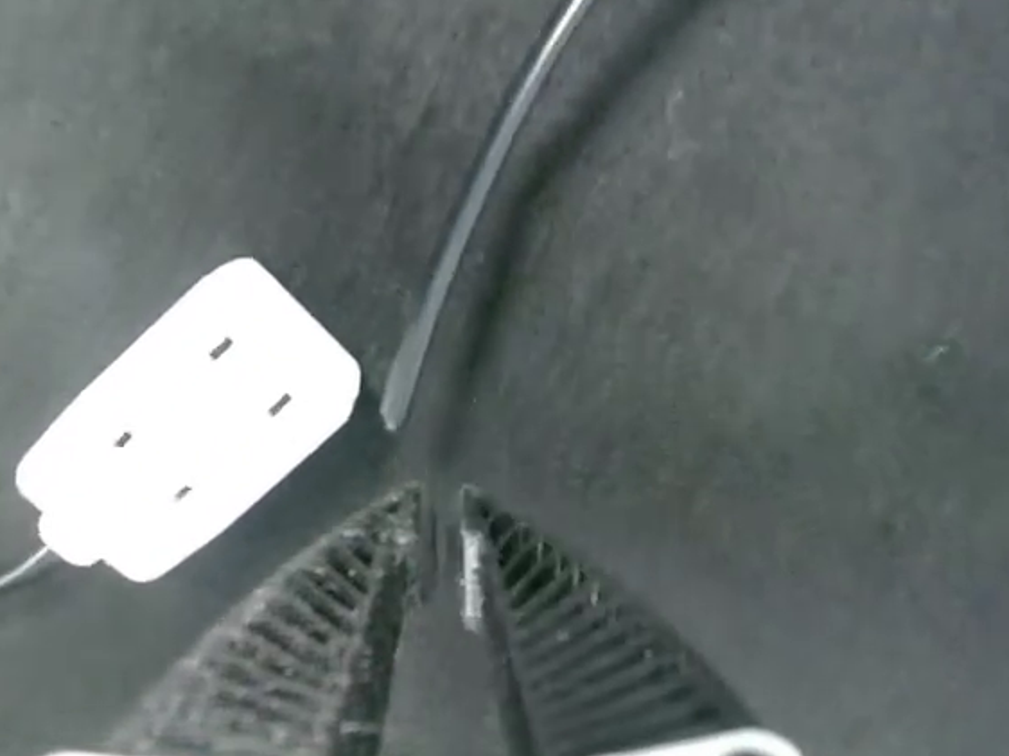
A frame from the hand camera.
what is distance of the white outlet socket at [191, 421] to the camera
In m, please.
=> around 0.125 metres
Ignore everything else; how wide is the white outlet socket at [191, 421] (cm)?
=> around 3.0 centimetres
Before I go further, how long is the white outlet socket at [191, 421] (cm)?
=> around 5.5 centimetres
